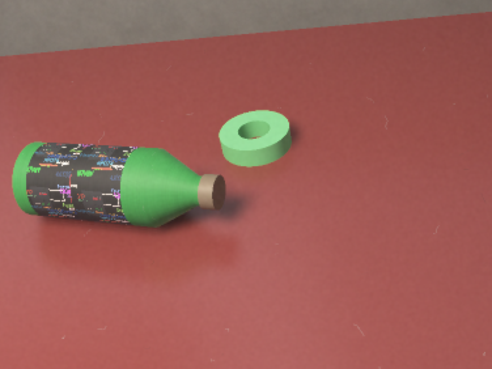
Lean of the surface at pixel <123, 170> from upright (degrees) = 62 degrees
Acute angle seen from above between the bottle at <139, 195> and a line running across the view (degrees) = 18 degrees
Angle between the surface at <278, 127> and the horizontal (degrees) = 0 degrees
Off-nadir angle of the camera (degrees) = 53 degrees
